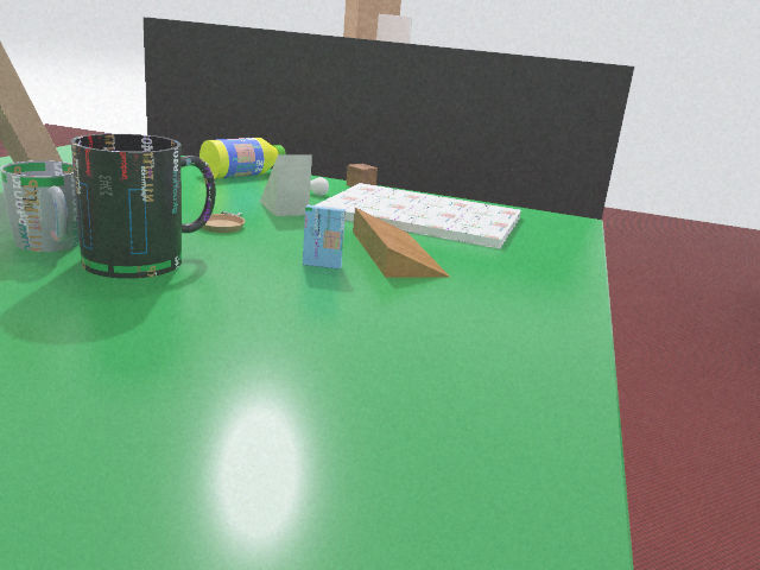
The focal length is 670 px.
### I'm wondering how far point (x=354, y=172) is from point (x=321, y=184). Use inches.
about 3.7 inches

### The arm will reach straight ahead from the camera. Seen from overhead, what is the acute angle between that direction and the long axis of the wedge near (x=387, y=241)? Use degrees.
about 16°

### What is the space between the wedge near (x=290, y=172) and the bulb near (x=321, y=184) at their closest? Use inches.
about 1.9 inches

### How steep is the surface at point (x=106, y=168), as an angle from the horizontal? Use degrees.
about 89°

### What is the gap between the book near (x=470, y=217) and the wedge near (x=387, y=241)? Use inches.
about 0.2 inches

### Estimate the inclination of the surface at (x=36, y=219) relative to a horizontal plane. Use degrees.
about 86°

